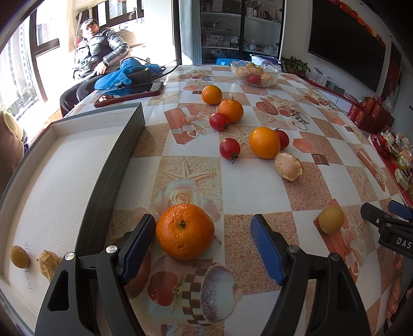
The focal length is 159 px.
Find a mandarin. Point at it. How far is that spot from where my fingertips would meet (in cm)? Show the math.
Where the fingertips would meet: at (202, 217), depth ≈ 13.1 cm
Mandarin: at (185, 231), depth ≈ 8.9 cm
Ahead = object depth - fingertip depth = 8.9 - 13.1 = -4.2 cm
Right of the fingertips ≈ -1.0 cm
Down from the fingertips ≈ -0.2 cm
Straight-line distance = sqrt(ahead^2 + right^2 + down^2) = sqrt((-4.2)^2 + (-1.0)^2 + (-0.2)^2) = 4.3 cm
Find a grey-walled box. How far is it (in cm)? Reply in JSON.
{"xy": [121, 165], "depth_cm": 14.8}
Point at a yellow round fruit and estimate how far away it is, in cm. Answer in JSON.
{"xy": [331, 219], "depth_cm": 9.9}
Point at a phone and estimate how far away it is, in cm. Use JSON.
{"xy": [129, 94], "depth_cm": 28.4}
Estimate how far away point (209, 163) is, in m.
0.162
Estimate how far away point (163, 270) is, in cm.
9.6
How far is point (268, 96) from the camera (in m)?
0.293
